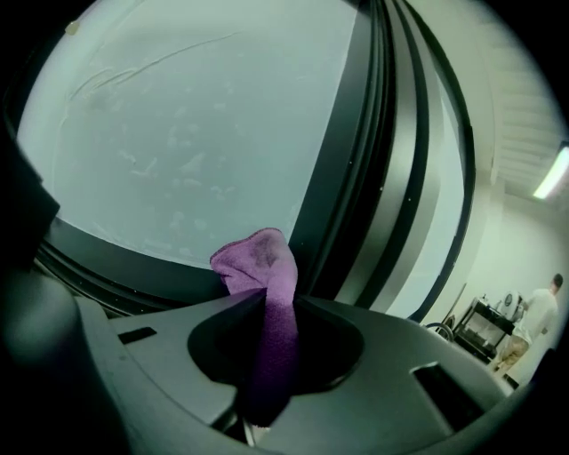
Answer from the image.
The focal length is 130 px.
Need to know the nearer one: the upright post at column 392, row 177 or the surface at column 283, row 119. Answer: The upright post at column 392, row 177.
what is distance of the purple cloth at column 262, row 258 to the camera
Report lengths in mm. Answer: 125 millimeters.
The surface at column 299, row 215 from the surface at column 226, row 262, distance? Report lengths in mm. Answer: 93 millimeters.
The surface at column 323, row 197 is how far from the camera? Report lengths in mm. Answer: 115 millimeters.
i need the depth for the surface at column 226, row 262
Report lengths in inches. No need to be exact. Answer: 5 inches.
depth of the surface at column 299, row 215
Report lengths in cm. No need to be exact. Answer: 15 centimeters.
